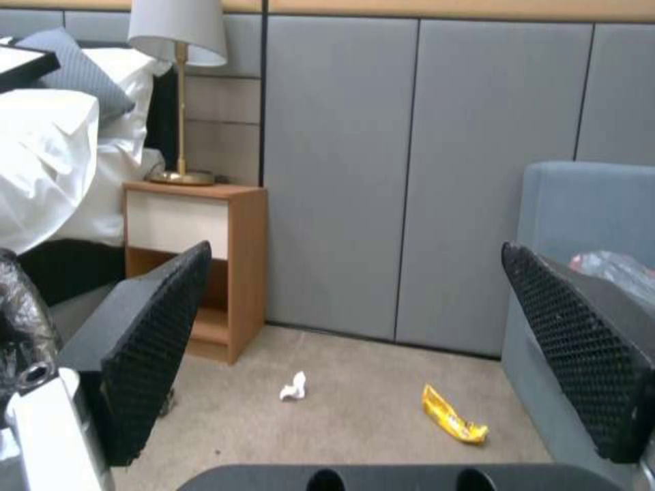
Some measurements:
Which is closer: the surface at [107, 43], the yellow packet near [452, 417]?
the yellow packet near [452, 417]

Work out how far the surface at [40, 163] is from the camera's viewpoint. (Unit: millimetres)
roughly 764 mm

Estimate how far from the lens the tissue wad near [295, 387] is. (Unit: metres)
roughly 1.016 m

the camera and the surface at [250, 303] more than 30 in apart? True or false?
true

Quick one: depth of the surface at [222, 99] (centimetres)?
roughly 129.6 cm

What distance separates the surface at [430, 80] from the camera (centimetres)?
roughly 115.8 cm

